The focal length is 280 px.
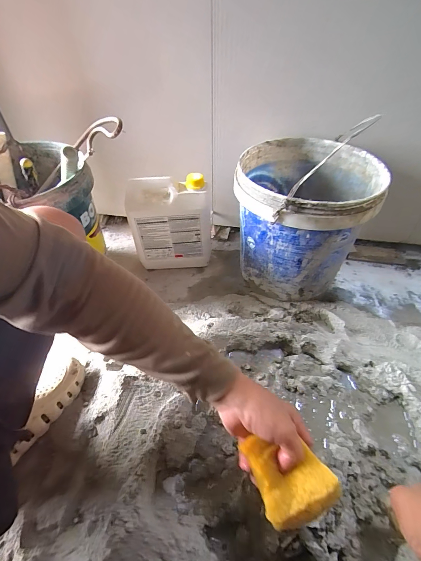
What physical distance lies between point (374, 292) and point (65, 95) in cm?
102.4

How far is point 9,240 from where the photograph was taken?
218 millimetres

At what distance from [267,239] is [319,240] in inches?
4.09

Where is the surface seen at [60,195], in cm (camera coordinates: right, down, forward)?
(-29.2, -16.7, 55.0)

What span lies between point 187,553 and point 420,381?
1.536 ft

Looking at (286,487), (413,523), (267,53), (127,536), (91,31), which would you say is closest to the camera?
(413,523)

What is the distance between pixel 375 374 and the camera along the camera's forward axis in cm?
52.8

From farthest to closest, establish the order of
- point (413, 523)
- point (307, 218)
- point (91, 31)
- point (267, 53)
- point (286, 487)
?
1. point (91, 31)
2. point (267, 53)
3. point (307, 218)
4. point (286, 487)
5. point (413, 523)

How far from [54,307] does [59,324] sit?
23 mm

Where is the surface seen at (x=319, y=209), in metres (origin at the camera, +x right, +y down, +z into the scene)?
(0.193, -0.125, 0.498)

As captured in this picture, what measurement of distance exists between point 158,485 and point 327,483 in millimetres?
271

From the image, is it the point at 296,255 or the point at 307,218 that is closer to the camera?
the point at 307,218

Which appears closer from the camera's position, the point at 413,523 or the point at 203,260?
the point at 413,523

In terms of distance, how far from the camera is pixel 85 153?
23.97 inches

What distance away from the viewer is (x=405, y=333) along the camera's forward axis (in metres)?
0.636

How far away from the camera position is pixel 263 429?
30.2cm

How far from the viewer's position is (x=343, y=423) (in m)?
0.459

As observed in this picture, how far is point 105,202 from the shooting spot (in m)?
0.934

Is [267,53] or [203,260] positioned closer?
[267,53]

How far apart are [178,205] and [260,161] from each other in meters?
0.231

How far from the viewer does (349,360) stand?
55.5 centimetres

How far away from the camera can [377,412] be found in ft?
1.606

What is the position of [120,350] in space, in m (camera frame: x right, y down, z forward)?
(-0.095, 0.074, 0.299)
